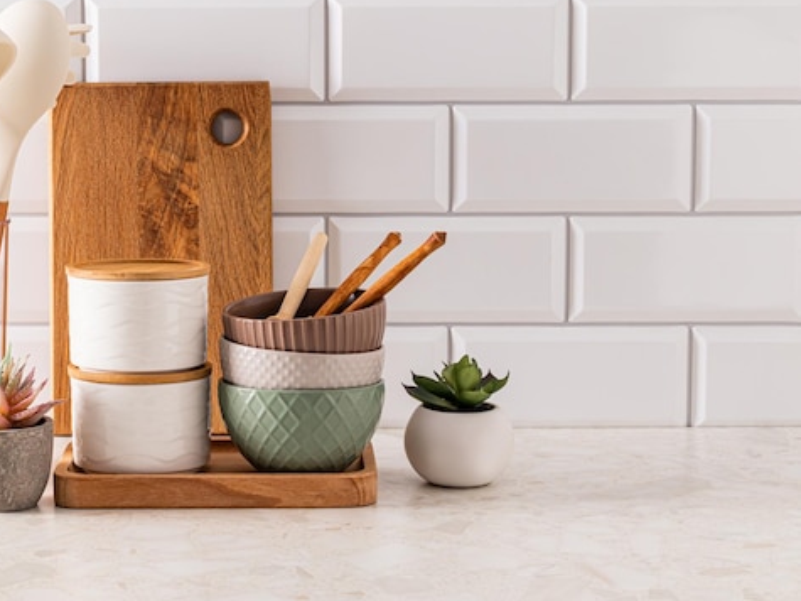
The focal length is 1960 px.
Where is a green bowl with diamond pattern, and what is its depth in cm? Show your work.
Position in the image: (301, 426)
Opposite edges: (226, 424), (375, 426)
Apparent size = sqrt((375 - 226)^2 + (426 - 424)^2) = 149 px
Physical size ≈ 11.1 cm
Depth = focal length * physical size / apparent size = 1960 * 11.1 / 149 = 146.0 cm
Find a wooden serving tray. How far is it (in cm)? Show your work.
Position in the image: (216, 485)
Opposite edges: (54, 488), (375, 485)
Apparent size = sqrt((375 - 54)^2 + (488 - 485)^2) = 321 px
Physical size ≈ 23.8 cm
Depth = focal length * physical size / apparent size = 1960 * 23.8 / 321 = 145.3 cm
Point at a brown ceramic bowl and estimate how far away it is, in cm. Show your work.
Position in the image: (304, 324)
Opposite edges: (223, 319), (385, 328)
Apparent size = sqrt((385 - 223)^2 + (328 - 319)^2) = 162 px
Physical size ≈ 12.1 cm
Depth = focal length * physical size / apparent size = 1960 * 12.1 / 162 = 146.4 cm
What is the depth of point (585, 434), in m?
1.711
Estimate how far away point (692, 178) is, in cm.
171.9
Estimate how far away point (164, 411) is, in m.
1.465
